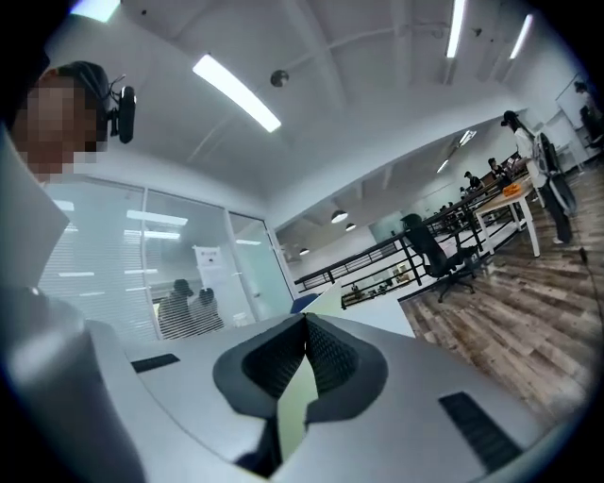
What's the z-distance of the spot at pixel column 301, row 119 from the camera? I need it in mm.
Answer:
2119
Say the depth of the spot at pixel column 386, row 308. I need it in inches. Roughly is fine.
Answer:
22
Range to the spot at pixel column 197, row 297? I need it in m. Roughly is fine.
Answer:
1.10
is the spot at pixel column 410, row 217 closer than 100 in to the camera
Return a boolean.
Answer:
true
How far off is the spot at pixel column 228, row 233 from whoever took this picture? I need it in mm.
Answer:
1765
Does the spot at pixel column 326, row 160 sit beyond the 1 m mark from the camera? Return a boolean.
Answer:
true
